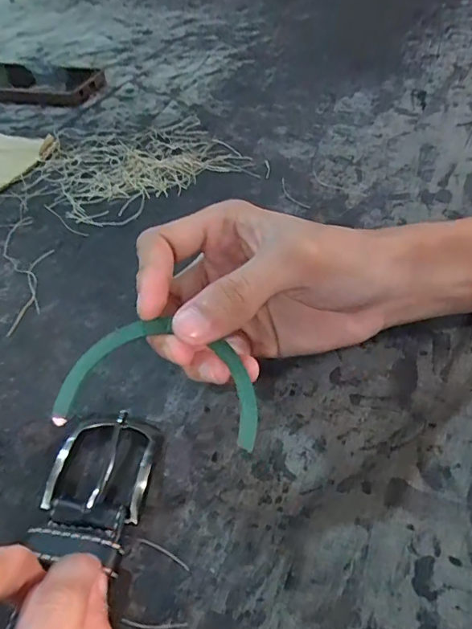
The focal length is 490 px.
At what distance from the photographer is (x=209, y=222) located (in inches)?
8.88

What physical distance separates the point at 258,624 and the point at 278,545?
0.096ft

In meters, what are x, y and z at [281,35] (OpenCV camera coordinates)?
(0.057, -0.354, 0.632)

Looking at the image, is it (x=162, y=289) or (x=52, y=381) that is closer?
(x=162, y=289)

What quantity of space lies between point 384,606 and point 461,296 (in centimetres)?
15.0

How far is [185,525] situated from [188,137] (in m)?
0.36

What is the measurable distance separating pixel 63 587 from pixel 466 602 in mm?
145

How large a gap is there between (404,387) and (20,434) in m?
0.20

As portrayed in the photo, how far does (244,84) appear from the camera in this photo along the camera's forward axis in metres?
0.54

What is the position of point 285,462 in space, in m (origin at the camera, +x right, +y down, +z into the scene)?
(0.023, 0.069, 0.229)

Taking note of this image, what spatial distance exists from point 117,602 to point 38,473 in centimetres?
7.1

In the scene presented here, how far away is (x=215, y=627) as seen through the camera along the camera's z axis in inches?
7.14

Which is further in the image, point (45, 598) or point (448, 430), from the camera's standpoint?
point (448, 430)

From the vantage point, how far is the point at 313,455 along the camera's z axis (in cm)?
23.1

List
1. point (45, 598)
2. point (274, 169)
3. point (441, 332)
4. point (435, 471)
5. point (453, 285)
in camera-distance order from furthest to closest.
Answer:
point (274, 169) > point (441, 332) > point (453, 285) > point (435, 471) > point (45, 598)

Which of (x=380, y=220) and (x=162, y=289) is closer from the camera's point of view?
(x=162, y=289)

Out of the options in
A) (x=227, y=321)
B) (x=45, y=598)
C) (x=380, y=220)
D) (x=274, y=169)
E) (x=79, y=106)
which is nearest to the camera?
(x=45, y=598)

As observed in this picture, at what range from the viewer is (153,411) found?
0.821ft

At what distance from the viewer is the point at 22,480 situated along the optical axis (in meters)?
0.22

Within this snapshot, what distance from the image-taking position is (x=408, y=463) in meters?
0.23

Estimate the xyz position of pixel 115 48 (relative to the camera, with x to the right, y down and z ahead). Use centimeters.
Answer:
(-16.3, -35.9, 66.4)

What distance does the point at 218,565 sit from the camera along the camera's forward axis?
0.643ft

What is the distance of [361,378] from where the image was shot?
0.26m
